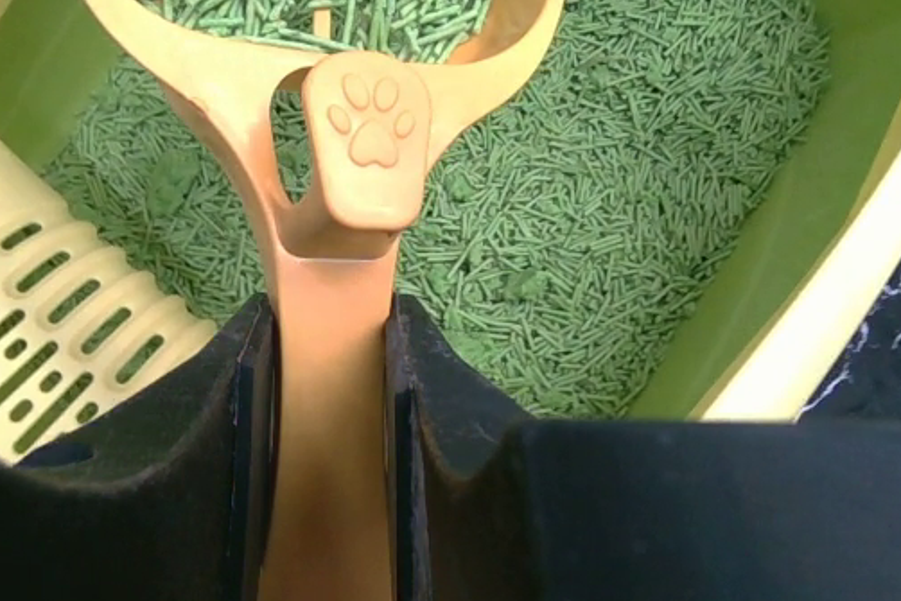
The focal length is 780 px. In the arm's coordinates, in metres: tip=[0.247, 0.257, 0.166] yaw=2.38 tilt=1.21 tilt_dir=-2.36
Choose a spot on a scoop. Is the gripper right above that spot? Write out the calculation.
Scoop: at (390, 108)
Spot straight below the gripper: (332, 311)
Offset right in the picture ≈ 0.008 m
Offset up in the picture ≈ 0.021 m
Picture right, in the arm's axes = (cos(yaw), sin(yaw)) = (cos(2.38), sin(2.38)) = (-0.724, 0.690)
Picture up, in the arm's axes = (-sin(yaw), cos(yaw)) = (-0.690, -0.724)
Move = offset right × picture right + offset up × picture up = 0.008 × (-0.724, 0.690) + 0.021 × (-0.690, -0.724) = (-0.020, -0.010) m
Goal = tip + move = (0.247, 0.257) + (-0.020, -0.010) = (0.227, 0.247) m
Length of the move = √((-0.020)² + (-0.010)²) = 0.022 m
Lined up (within 0.02 m)? 0.022 ≥ 0.02, so no
